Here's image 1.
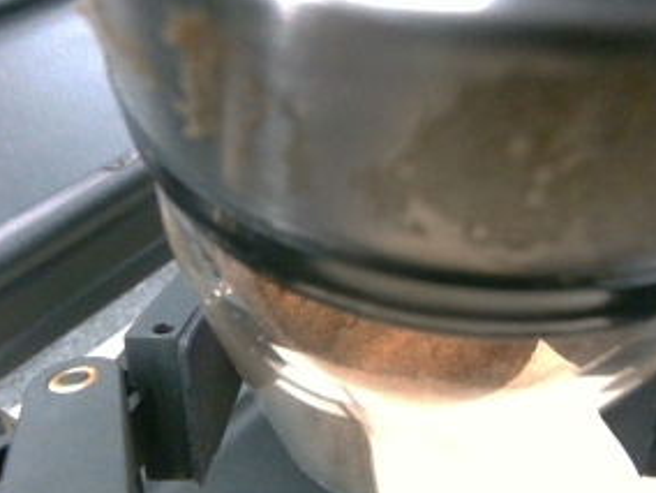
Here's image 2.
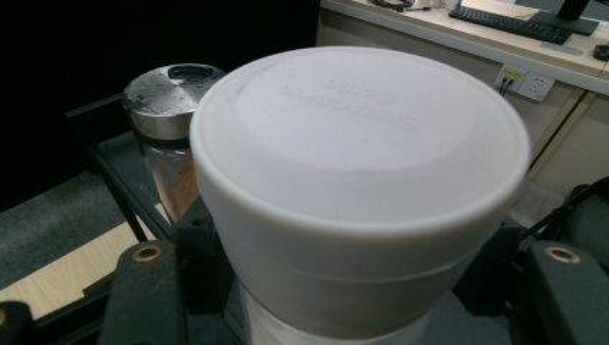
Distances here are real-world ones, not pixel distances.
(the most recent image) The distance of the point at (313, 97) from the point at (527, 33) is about 163 centimetres.
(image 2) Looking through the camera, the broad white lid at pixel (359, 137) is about 6 centimetres away.
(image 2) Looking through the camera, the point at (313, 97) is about 7 centimetres away.
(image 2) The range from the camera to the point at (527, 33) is 129 centimetres.
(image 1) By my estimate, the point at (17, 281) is 23 centimetres from the camera.
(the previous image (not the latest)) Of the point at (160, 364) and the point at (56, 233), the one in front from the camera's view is the point at (160, 364).
